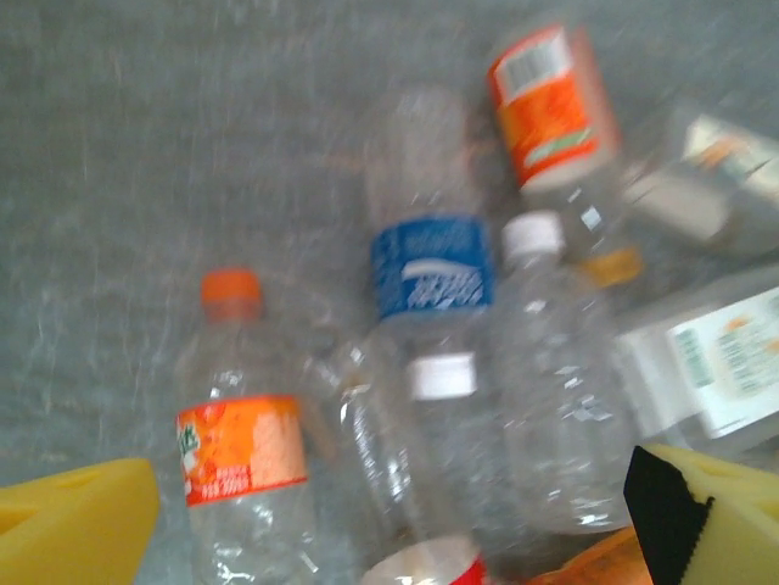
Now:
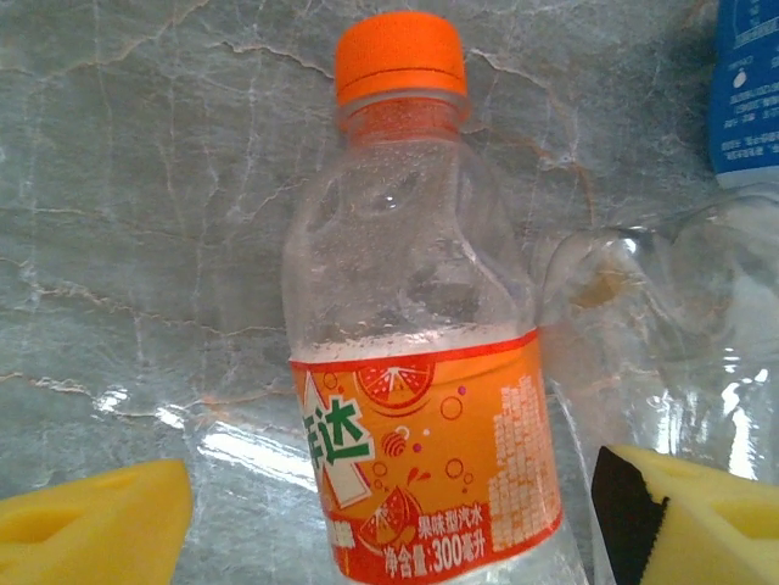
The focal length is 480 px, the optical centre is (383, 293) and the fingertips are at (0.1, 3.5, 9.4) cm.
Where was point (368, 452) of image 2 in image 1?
[197, 445]
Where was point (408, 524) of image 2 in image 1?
[212, 473]
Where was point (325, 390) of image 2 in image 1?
[183, 421]
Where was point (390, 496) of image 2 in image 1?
[205, 462]
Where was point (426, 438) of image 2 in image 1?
[221, 436]
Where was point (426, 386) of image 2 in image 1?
[221, 414]
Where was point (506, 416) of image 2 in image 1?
[260, 427]
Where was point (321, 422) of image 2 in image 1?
[181, 436]
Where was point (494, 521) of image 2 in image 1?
[253, 473]
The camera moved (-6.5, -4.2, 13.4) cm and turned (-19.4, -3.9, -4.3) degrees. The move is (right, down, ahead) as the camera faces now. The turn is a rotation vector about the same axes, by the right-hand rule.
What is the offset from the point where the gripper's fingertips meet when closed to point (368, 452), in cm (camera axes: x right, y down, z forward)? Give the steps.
In image 1: (197, 445)
Lens distortion: small
Corrected for the turn = (197, 445) rotated by (19.4, 3.9, 4.3) degrees = (236, 264)
Parallax in y = 264 − 452 = -188 px
Pixels from centre = 264 − 293 = -29 px
Depth = (focal length × move down − pixels from centre × move ahead) / parallax = (480 × (-4.2) − (-29) × 13.4) / (-188) = (-2016 − (-388.6)) / (-188) = -1627.4 / (-188) = 8.7 cm
Right of the camera = (x − centre x) × depth / focal length = (368 − 383) × 8.7 / 480 = -0.3 cm
Down from the camera = (y − centre y) × depth / focal length = (452 − 293) × 8.7 / 480 = 2.9 cm
Offset = (right, down, depth) − fingertips = (-0.3, 2.9, 8.7) − (0.1, 3.5, 9.4) = (-0.4, -0.6, -0.7) cm
Between the fingers? yes
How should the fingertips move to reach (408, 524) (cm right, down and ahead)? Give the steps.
In image 1: (212, 473)
Lens distortion: small
Corrected for the turn = (212, 473) rotated by (19.4, 3.9, 4.3) degrees = (251, 290)
Parallax in y = 290 − 524 = -234 px
Pixels from centre = 290 − 293 = -3 px
Depth = (focal length × move down − pixels from centre × move ahead) / parallax = (480 × (-4.2) − (-3) × 13.4) / (-234) = (-2016 − (-40.2)) / (-234) = -1975.8 / (-234) = 8.4 cm
Right of the camera = (x − centre x) × depth / focal length = (408 − 383) × 8.4 / 480 = 0.4 cm
Down from the camera = (y − centre y) × depth / focal length = (524 − 293) × 8.4 / 480 = 4.0 cm
Offset = (right, down, depth) − fingertips = (0.4, 4.0, 8.4) − (0.1, 3.5, 9.4) = (0.3, 0.5, -1.0) cm
Between the fingers? yes
